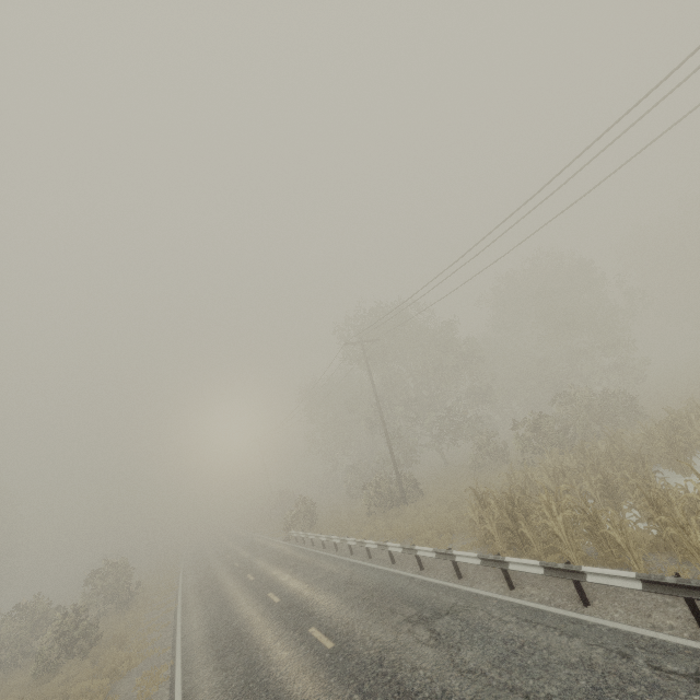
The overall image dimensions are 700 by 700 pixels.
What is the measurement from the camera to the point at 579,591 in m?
7.38

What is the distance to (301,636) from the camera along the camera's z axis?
33.4 ft

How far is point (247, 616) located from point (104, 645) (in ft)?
31.3

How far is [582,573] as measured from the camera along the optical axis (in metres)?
7.11

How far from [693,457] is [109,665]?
2431 cm

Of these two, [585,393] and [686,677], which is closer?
[686,677]

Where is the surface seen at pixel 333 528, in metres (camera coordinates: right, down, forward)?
(-1.16, 12.25, 23.98)

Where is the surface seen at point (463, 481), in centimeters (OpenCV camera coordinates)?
(767, 893, 2372)

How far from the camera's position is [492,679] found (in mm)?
6008

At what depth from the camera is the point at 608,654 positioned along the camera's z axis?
571 cm

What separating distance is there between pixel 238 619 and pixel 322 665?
695 cm

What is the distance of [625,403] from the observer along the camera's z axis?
74.7ft

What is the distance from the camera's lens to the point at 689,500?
912 cm

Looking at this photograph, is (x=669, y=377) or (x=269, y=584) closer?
(x=269, y=584)

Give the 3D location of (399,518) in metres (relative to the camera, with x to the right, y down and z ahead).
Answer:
(2.80, 9.50, 19.67)

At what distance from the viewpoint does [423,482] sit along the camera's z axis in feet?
94.4

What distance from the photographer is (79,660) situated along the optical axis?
15.8 meters

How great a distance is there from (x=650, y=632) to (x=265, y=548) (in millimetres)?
25889

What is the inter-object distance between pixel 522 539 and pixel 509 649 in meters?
4.17

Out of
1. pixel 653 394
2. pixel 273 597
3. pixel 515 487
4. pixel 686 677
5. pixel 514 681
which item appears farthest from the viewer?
pixel 653 394

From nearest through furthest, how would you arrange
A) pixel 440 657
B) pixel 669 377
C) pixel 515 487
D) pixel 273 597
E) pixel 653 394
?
pixel 440 657 < pixel 515 487 < pixel 273 597 < pixel 653 394 < pixel 669 377

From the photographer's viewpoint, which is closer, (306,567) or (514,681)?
(514,681)
